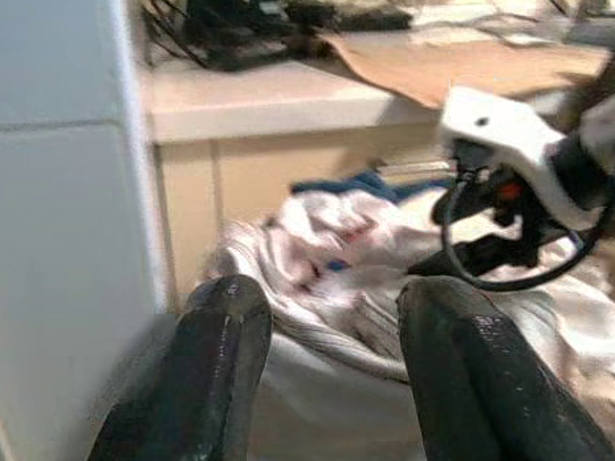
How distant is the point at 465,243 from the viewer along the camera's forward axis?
1.184 ft

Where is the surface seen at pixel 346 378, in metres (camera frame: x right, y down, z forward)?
(0.021, 0.080, 0.288)

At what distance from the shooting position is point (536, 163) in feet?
1.010

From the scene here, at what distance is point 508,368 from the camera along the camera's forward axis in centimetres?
6.6

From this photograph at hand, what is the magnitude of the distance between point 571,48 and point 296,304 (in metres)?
0.776

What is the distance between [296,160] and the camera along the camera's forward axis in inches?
25.17

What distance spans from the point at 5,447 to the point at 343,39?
730 mm

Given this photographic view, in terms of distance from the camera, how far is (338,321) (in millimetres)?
314

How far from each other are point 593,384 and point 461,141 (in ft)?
0.529

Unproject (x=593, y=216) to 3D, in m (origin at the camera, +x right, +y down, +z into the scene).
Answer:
(0.163, -0.008, 0.314)

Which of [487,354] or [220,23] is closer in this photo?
[487,354]

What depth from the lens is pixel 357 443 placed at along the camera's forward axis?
0.296 meters

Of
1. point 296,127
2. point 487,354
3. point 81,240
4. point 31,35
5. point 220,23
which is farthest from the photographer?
point 220,23

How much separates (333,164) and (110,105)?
1.249 ft

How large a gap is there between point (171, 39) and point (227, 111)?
248 mm

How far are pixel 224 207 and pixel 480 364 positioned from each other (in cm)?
58.5

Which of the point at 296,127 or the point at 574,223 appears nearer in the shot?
the point at 574,223

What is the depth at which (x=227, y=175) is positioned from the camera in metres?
0.621

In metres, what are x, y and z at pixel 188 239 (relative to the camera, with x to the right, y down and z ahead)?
(-0.144, 0.011, 0.643)

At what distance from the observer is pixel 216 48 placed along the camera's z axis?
75.8 centimetres

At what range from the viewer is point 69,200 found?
319mm

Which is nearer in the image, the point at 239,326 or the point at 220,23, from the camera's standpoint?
the point at 239,326

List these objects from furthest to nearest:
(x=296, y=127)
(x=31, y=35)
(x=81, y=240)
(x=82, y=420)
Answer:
1. (x=296, y=127)
2. (x=82, y=420)
3. (x=81, y=240)
4. (x=31, y=35)
